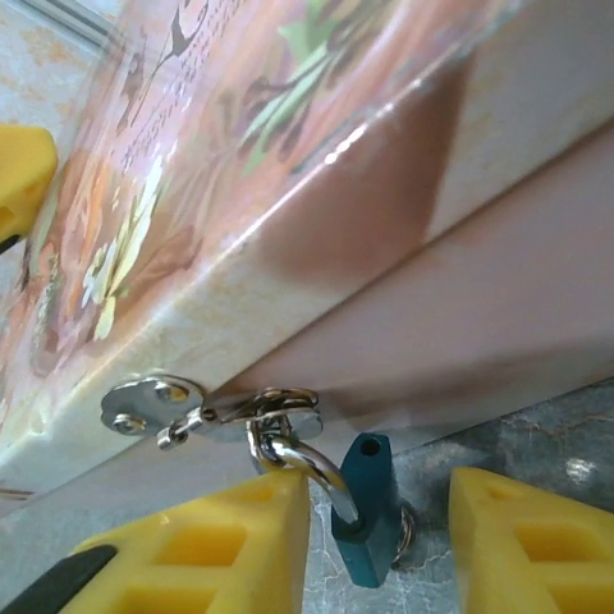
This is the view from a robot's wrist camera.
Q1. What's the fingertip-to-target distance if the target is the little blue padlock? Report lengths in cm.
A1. 1.6 cm

